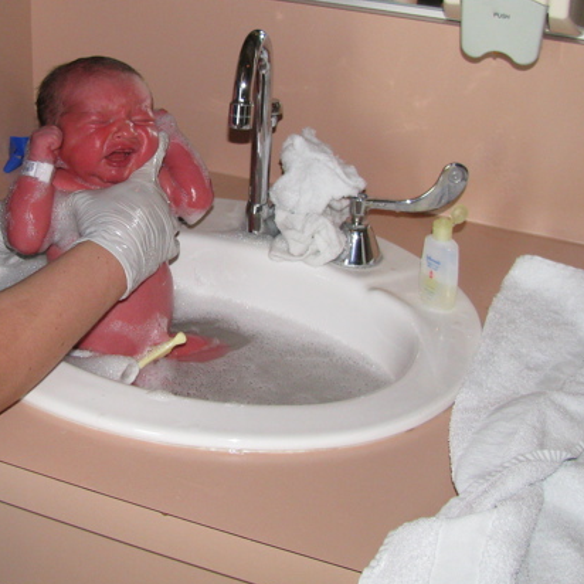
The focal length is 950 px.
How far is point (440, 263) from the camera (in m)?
1.222
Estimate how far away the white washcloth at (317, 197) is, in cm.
132.5
